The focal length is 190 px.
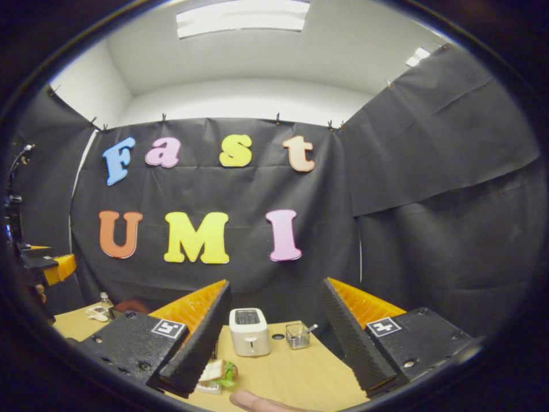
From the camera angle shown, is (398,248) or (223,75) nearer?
(398,248)

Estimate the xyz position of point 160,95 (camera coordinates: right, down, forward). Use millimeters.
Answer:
(-1006, -1137, 1106)

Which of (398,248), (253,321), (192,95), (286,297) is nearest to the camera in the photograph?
(253,321)

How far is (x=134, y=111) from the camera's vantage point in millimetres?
955

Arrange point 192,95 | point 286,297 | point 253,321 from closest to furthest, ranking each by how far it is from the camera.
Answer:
point 253,321, point 286,297, point 192,95

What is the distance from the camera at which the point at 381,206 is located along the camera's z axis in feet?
2.664

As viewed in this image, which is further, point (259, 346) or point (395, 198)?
point (395, 198)

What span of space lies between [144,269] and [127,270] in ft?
0.375

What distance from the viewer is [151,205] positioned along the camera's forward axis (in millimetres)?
858

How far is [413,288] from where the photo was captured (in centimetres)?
53.9

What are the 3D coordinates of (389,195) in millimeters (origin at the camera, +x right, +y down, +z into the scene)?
(550, -57, 757)

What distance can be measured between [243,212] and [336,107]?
4.543 feet

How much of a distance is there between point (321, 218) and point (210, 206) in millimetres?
626

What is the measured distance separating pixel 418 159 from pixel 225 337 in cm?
121.8

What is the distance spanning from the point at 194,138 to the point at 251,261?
0.910 m

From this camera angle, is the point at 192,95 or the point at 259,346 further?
the point at 192,95

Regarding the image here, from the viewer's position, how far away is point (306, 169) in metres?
1.083

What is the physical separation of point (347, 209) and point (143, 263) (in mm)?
1224

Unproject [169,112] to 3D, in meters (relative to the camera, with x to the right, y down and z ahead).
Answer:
(-0.782, -0.808, 1.046)

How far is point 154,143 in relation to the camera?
91.5cm

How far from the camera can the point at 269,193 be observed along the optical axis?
1024 mm

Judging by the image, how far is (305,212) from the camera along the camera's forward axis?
3.274ft

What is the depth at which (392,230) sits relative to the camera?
73.9cm
